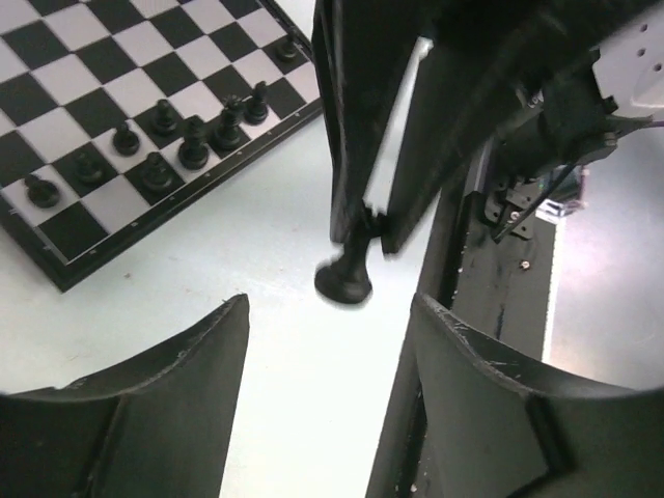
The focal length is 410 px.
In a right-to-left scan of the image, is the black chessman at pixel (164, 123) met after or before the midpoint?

after

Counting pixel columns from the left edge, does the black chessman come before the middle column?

yes

